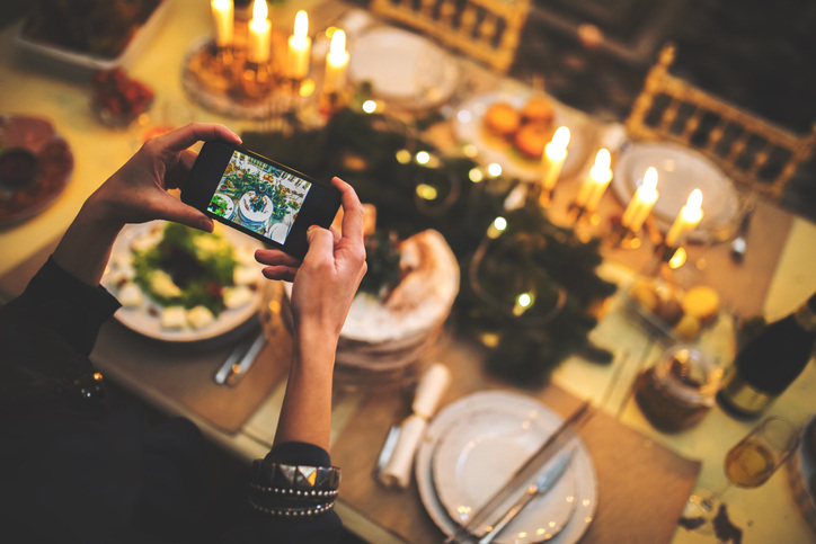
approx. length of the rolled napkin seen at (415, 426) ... 20.0 centimetres.
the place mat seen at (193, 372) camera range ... 109.9 centimetres.
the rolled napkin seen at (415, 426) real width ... 3.5 centimetres.
